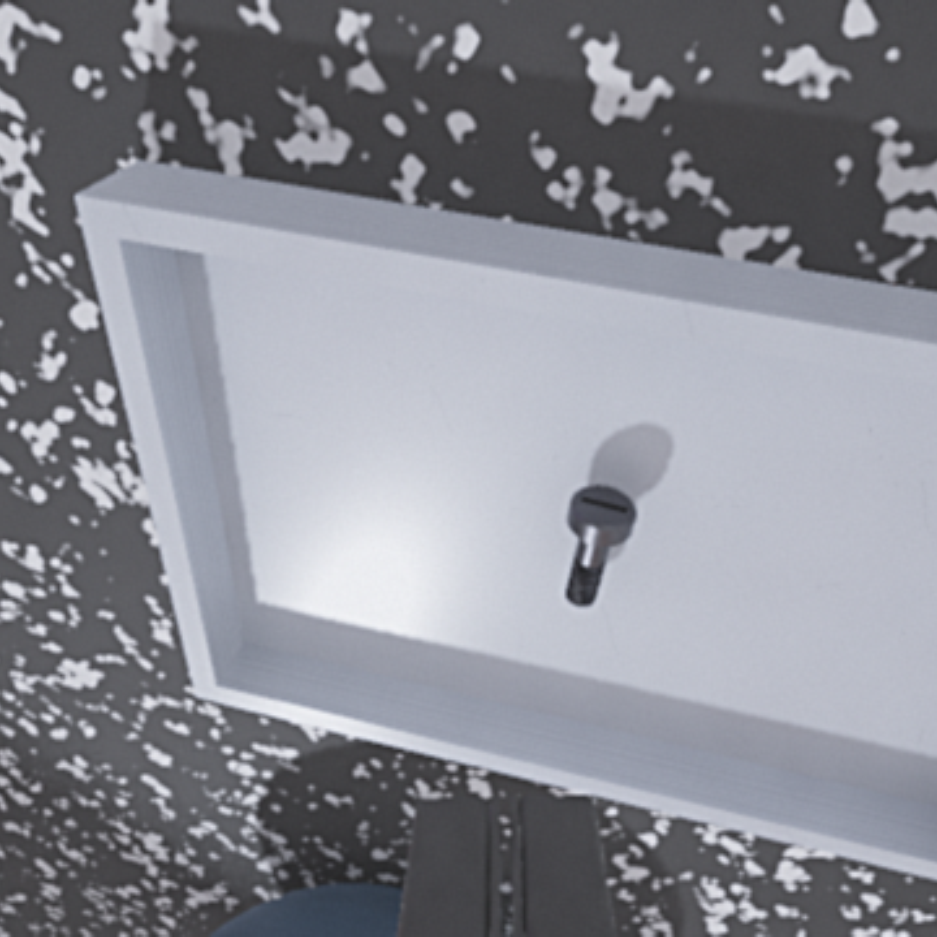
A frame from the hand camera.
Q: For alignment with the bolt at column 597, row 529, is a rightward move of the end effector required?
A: Yes
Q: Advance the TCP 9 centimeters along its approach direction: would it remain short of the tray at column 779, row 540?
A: No
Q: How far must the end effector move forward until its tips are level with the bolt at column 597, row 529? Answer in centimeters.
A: 5.1
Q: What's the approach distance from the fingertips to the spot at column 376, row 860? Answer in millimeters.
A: 130
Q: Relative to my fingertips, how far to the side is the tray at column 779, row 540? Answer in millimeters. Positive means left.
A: -47
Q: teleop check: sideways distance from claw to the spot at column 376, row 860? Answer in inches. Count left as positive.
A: 1.4
